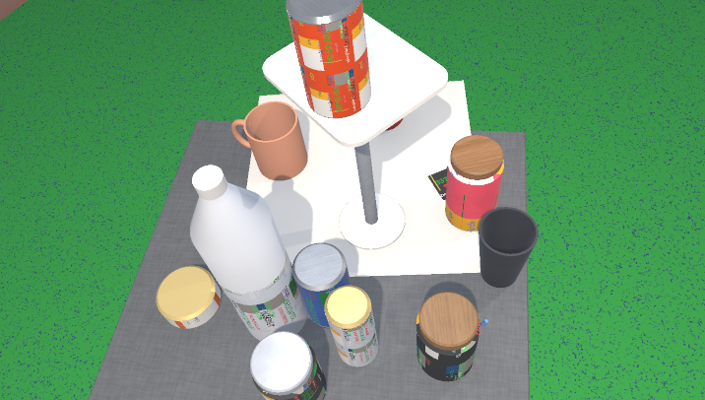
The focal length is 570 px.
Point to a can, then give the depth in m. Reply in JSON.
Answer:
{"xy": [188, 297], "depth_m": 0.778}

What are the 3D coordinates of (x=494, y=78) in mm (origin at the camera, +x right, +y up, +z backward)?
(535, 458, -2204)

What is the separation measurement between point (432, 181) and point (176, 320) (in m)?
0.43

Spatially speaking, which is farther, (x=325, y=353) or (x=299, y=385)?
(x=325, y=353)

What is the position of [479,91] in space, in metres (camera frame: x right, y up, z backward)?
(0.470, 0.405, -2.175)

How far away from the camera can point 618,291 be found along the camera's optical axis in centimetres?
167.2

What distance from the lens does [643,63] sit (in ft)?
7.11

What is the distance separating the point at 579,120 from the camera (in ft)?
6.71

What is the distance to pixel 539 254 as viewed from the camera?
1.76 meters

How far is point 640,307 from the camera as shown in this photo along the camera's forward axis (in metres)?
1.64

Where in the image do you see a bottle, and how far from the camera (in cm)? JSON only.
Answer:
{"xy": [245, 254], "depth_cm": 57.7}

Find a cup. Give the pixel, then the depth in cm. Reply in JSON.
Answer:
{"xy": [505, 238], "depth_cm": 77.0}

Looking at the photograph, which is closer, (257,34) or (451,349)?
(451,349)

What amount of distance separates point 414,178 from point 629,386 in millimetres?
1022

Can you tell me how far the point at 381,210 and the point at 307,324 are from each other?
0.670 feet

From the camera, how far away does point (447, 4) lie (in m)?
2.48

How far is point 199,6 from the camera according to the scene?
105.11 inches

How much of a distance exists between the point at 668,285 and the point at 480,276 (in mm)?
1143

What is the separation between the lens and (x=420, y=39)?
7.783 ft

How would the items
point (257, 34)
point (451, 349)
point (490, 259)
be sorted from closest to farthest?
point (451, 349) → point (490, 259) → point (257, 34)
